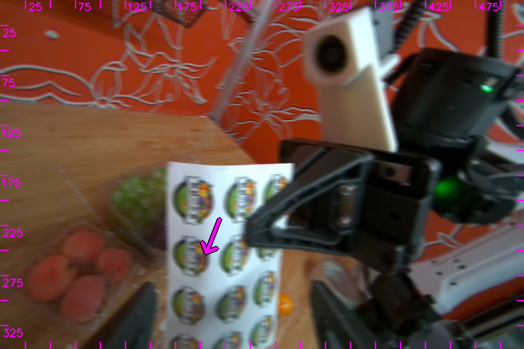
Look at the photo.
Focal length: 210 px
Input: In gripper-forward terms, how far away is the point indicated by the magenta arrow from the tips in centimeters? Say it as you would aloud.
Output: Two centimetres.
